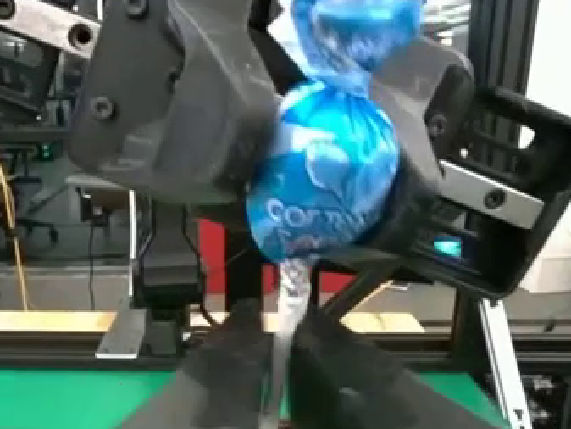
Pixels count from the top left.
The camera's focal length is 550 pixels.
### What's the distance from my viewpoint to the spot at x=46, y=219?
343.4 centimetres.

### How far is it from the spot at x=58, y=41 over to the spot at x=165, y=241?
47.1 centimetres.

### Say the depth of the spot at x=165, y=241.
59.2 centimetres.

